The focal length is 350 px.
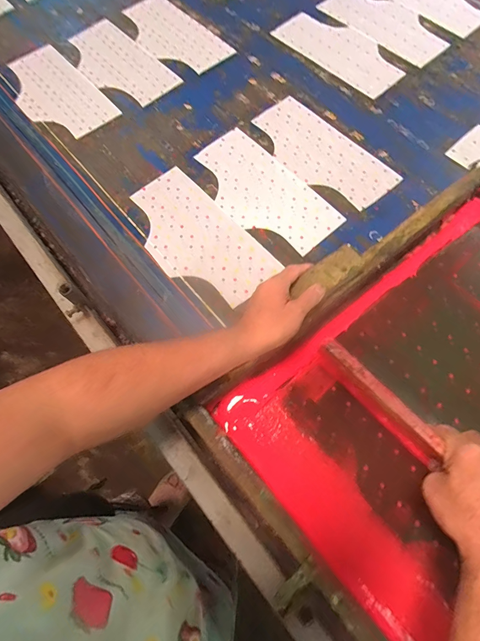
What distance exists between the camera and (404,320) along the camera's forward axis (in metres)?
0.554

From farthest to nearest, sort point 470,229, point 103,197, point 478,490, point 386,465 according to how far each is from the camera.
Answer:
point 103,197, point 470,229, point 386,465, point 478,490

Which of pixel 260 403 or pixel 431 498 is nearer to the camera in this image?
pixel 431 498

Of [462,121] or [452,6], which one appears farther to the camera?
[452,6]

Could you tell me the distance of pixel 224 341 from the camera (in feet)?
1.392

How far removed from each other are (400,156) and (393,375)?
0.452m

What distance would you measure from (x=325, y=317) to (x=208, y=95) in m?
0.578

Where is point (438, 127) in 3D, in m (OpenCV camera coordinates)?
(0.412, -0.399, 0.714)

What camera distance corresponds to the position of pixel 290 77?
0.783m

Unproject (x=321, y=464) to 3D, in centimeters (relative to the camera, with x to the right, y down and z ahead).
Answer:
(11.4, 20.2, 48.8)

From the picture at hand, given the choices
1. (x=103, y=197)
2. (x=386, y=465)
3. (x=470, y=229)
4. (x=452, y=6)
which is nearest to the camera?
(x=386, y=465)

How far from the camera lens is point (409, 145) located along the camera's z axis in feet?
2.298

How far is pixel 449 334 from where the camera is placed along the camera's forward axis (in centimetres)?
54.2

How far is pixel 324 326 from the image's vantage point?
545 mm

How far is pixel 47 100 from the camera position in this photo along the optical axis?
2.589 ft

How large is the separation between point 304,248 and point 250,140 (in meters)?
0.278

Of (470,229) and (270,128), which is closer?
(470,229)

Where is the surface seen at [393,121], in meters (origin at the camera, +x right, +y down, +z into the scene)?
(0.324, -0.418, 0.727)

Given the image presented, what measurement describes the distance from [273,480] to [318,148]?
62.1cm

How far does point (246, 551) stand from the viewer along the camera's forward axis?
1.479ft

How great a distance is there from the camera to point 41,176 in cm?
71.1

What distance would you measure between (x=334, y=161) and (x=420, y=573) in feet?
2.231

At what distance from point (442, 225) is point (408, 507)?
18.31 inches
